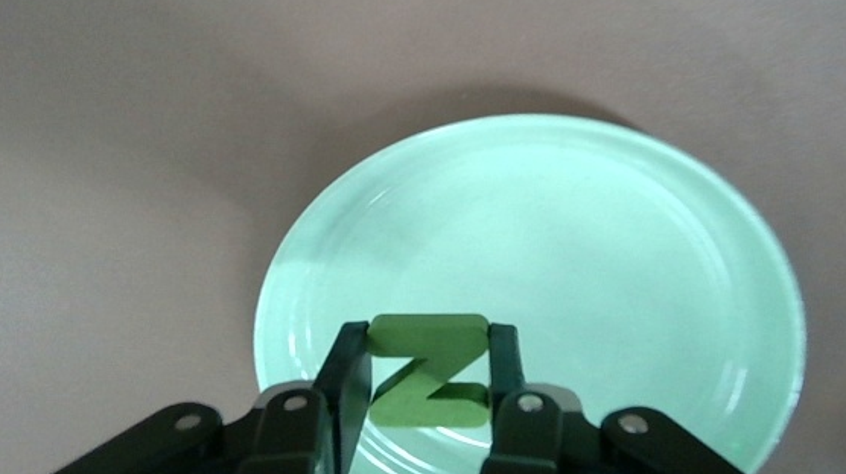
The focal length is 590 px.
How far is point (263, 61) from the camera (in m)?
0.207
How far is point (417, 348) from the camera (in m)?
0.148
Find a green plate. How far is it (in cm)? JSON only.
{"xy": [647, 287], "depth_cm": 22.7}
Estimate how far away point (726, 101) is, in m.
0.206
